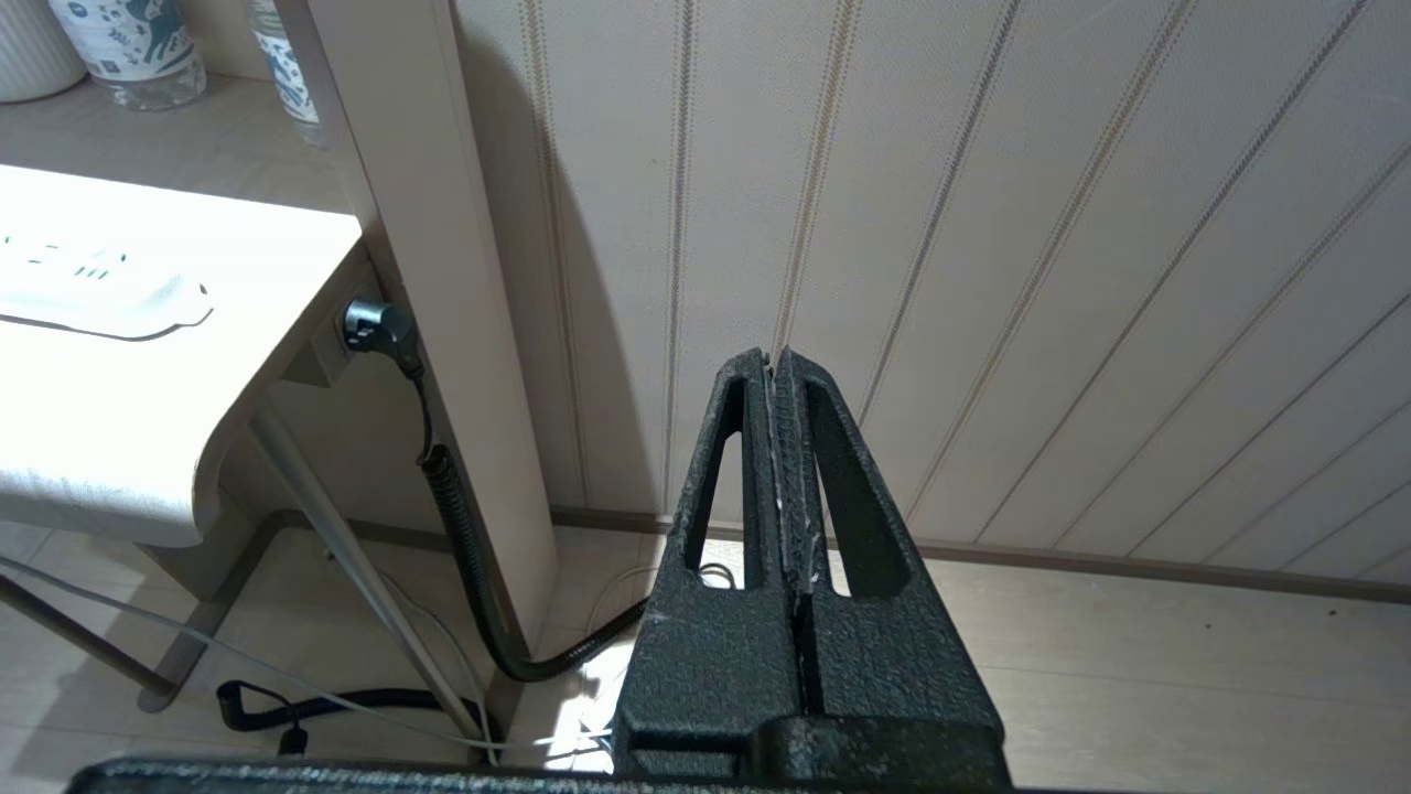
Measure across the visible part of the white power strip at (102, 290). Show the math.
True span ≈ 4.8 cm
Opposite edges: (95, 333), (110, 248)
Span in the image = √((110 − 95)² + (333 − 248)²) = 86 px
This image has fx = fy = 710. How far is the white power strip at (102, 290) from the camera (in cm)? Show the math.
Distance = focal length × true span / span in the image = 710 × 4.8 / 86 = 39.6 cm
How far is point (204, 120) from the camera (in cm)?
52.3
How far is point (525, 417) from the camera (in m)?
0.850
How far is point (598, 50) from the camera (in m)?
0.578
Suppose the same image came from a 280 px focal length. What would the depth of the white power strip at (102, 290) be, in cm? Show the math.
Distance = focal length × true span / span in the image = 280 × 4.8 / 86 = 15.6 cm
